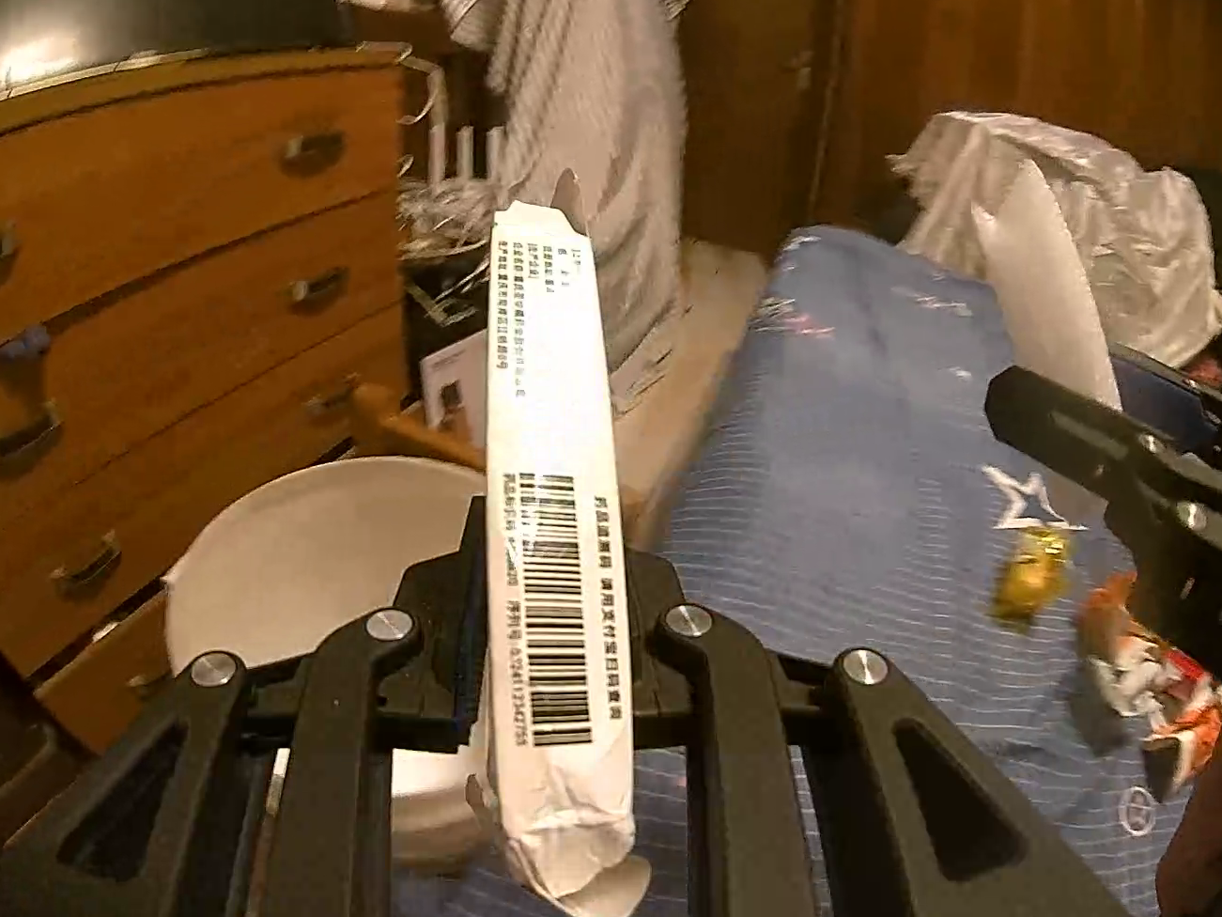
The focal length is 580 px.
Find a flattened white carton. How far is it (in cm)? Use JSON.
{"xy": [549, 506], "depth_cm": 7.3}
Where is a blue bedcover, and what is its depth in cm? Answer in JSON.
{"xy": [864, 431], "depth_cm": 48.9}
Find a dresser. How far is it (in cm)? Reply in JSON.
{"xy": [113, 318], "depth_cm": 44.3}
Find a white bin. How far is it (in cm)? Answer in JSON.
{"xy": [310, 563], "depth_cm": 36.5}
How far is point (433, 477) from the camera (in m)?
0.37
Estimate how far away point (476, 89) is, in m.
1.25
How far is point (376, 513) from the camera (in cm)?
37.8
